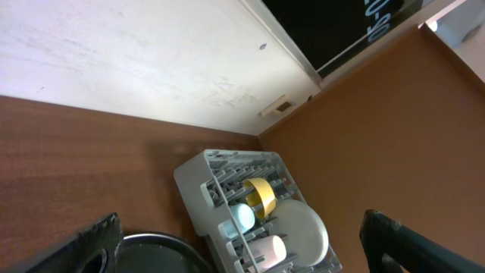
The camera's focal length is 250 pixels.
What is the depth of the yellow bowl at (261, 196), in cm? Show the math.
True span ≈ 10.4 cm
Opposite edges: (251, 179), (268, 214)
Span in the image = √((268 − 251)² + (214 − 179)²) = 39 px
Distance = focal length × true span / span in the image = 250 × 10.4 / 39 = 66.7 cm
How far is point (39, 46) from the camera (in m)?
0.355
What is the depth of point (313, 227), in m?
0.633
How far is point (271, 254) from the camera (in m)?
0.553
